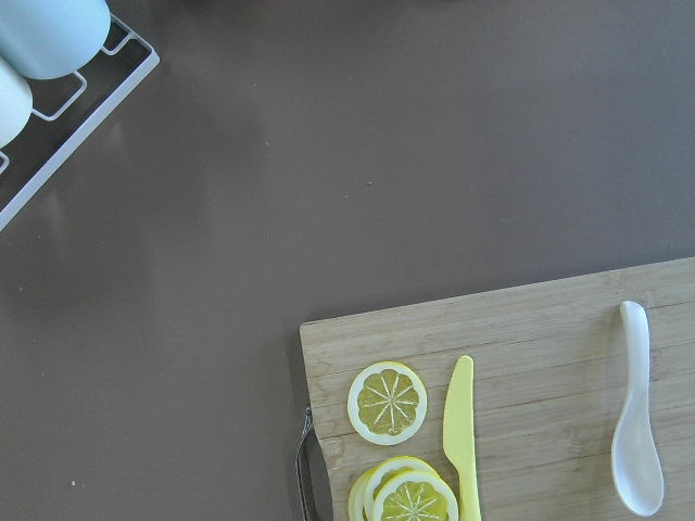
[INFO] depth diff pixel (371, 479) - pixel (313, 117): -0.07 meters
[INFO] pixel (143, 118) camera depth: 0.42 meters
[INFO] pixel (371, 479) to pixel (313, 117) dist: 0.28 meters
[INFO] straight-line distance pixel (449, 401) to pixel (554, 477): 0.09 meters
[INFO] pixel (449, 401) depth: 0.37 meters
